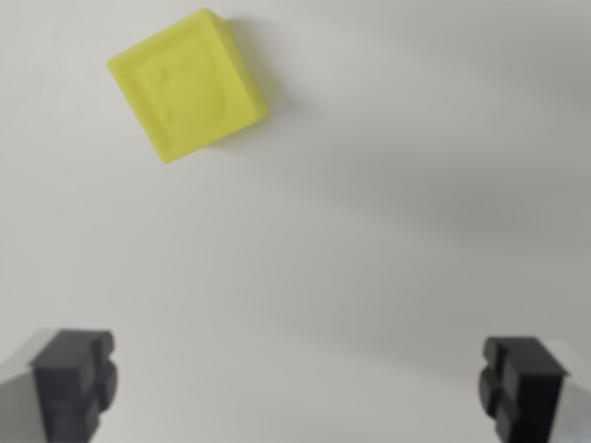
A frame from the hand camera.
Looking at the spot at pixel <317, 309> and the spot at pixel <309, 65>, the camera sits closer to the spot at pixel <309, 65>.
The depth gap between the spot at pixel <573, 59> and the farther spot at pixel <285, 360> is 60 millimetres.
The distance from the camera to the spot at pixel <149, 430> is 340 millimetres.
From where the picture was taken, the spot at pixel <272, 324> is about 313 millimetres away.
